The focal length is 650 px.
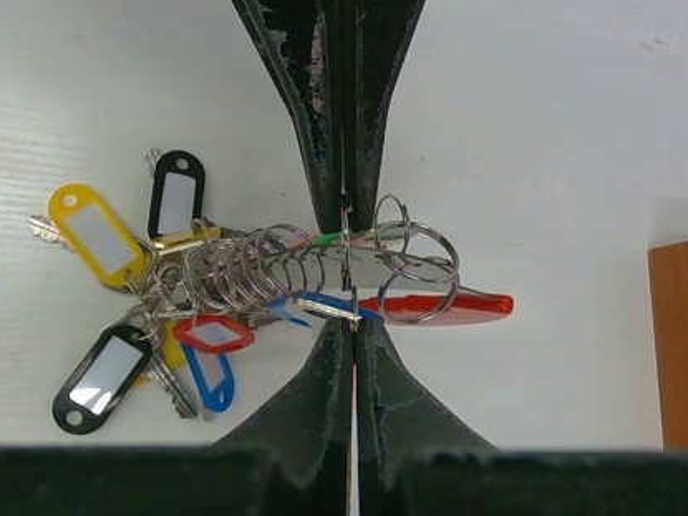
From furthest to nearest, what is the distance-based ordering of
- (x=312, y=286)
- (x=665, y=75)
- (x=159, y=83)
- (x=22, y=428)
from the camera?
(x=665, y=75) → (x=159, y=83) → (x=22, y=428) → (x=312, y=286)

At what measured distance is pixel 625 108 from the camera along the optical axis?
408 millimetres

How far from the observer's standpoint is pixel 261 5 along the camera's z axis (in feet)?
0.36

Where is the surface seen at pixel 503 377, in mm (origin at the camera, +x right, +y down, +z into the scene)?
(85, 64, 342)

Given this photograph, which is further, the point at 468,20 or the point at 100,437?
the point at 468,20

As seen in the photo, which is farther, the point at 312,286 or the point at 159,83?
the point at 159,83

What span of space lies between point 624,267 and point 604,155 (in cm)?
7.1

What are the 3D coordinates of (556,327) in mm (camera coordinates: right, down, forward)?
(120, 39, 361)

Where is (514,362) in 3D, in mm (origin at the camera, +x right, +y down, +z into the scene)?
(92, 56, 346)

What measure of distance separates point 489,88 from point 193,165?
177 mm

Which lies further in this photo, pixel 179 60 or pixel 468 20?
pixel 468 20

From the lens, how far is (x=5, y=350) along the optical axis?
0.26 m

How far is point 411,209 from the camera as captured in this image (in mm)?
336

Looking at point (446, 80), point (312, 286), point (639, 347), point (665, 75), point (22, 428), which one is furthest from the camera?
point (665, 75)

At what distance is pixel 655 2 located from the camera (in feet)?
1.43

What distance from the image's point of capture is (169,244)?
27.9 cm

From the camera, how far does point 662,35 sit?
0.43m

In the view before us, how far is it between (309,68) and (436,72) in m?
0.25

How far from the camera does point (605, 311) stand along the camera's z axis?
376 mm

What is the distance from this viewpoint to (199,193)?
0.959 feet

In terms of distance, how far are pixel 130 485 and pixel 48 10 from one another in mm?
299

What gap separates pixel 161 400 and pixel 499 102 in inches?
9.56

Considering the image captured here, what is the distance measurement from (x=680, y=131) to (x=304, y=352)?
11.90 inches
